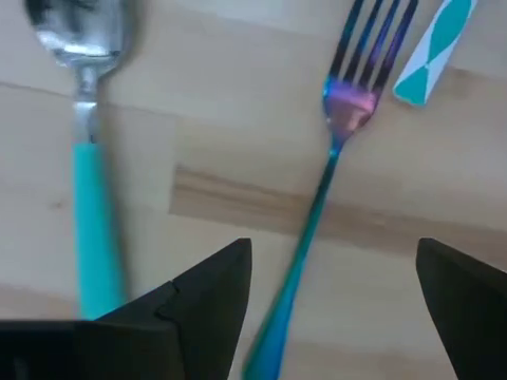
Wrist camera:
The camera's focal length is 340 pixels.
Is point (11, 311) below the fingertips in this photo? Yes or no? yes
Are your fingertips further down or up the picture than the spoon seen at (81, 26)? down
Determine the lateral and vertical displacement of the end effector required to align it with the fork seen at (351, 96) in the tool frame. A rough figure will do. 11mm to the right; 42mm up
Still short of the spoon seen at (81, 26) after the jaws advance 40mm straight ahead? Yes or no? yes
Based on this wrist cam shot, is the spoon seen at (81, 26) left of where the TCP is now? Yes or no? yes
